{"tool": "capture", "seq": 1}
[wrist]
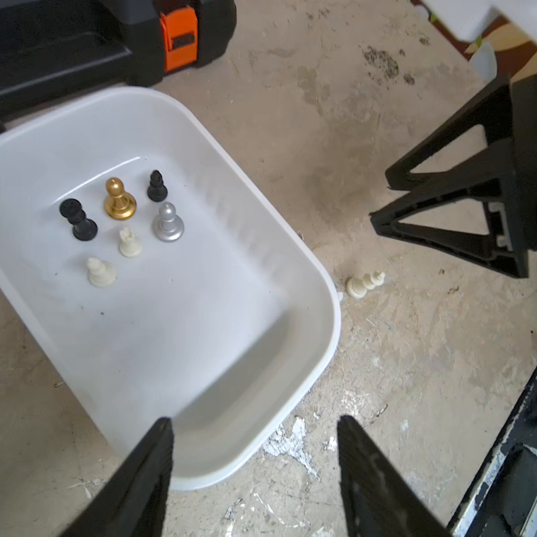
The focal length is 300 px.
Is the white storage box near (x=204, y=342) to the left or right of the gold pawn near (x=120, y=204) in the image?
Right
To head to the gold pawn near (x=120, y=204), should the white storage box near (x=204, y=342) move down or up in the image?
Up
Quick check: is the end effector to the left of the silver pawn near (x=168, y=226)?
Nope
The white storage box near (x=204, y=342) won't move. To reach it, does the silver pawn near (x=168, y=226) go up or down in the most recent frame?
Down
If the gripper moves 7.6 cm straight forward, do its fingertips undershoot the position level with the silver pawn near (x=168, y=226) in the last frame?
Yep
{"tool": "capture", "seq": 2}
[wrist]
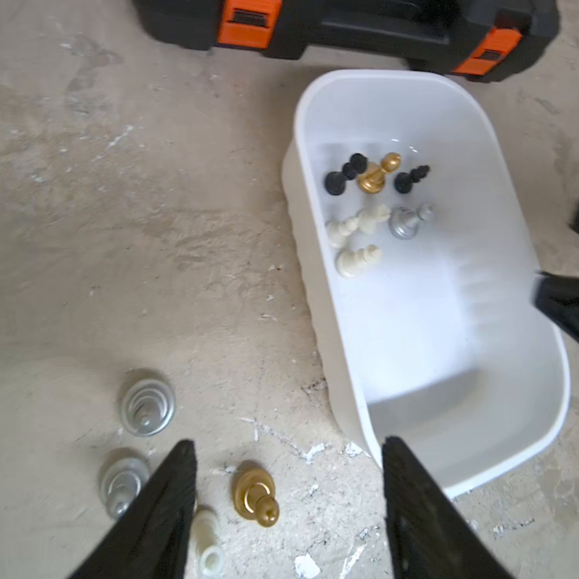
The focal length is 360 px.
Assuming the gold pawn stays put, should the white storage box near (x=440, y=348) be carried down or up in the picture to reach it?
Down
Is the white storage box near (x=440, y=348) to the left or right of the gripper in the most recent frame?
Right
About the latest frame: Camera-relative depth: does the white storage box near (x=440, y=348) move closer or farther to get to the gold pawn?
Closer
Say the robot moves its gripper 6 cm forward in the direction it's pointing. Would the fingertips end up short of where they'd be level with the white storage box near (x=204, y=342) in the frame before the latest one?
Yep
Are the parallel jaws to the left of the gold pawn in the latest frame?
Nope
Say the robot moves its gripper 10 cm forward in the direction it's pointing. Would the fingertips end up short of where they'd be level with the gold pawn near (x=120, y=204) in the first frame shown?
Yep
